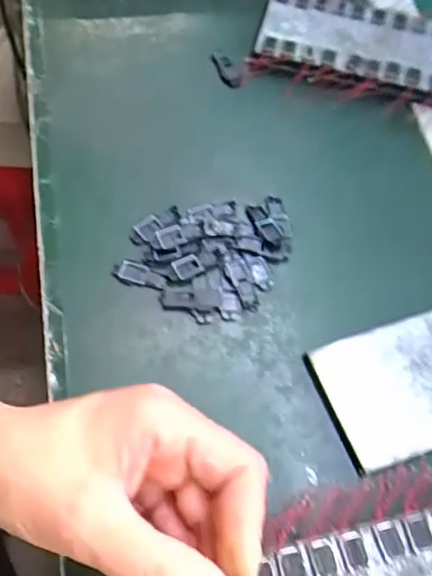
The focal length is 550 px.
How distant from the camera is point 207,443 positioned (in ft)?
0.643

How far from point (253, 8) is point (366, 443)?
1.228 feet

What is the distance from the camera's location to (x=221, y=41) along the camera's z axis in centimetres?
47.4

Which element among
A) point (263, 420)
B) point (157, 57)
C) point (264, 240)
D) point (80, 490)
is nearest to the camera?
point (80, 490)

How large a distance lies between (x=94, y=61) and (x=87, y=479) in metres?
0.374

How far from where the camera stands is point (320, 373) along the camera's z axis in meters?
0.346

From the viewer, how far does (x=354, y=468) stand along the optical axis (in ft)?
1.066

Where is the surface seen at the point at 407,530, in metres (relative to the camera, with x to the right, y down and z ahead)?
(0.092, 0.118, 0.266)

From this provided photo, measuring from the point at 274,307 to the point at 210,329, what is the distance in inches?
1.89

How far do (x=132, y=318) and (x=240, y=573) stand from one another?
19.9 cm

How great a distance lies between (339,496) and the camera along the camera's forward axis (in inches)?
12.34

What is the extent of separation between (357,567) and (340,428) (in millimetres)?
93

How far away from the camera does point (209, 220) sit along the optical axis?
1.282ft

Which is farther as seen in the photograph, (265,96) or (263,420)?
(265,96)

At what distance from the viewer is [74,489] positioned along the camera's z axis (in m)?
0.181

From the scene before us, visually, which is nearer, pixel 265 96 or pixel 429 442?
pixel 429 442

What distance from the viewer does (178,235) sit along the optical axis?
0.380m

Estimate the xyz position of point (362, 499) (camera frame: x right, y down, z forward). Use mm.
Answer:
(84, 122, 314)

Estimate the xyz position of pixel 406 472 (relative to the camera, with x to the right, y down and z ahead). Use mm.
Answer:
(110, 108, 323)

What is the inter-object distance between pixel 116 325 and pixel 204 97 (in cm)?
22.1

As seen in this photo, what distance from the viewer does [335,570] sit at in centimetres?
25.3

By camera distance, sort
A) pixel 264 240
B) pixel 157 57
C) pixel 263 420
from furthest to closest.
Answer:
pixel 157 57 → pixel 264 240 → pixel 263 420

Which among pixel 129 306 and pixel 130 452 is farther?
pixel 129 306
